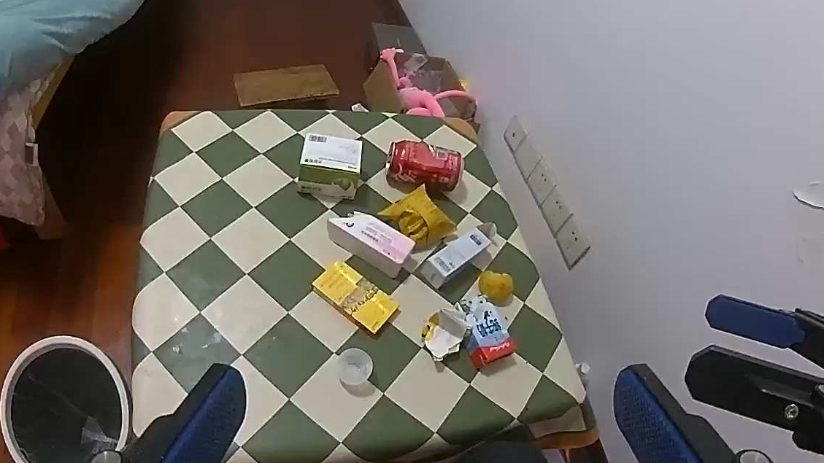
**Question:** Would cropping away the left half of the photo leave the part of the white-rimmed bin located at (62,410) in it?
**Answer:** no

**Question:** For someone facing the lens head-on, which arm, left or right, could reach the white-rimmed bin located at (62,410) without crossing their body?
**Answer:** right

